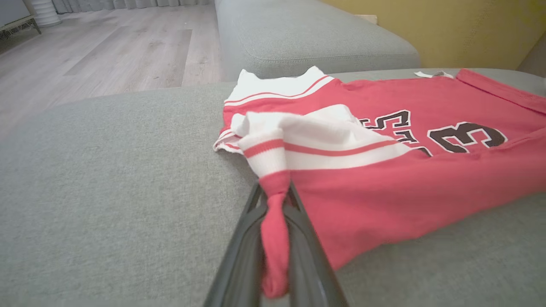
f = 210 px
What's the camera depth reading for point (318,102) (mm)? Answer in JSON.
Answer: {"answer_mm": 254}
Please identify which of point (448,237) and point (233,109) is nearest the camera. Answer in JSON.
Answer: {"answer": "point (448,237)"}
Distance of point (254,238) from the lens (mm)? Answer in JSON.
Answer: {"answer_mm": 71}
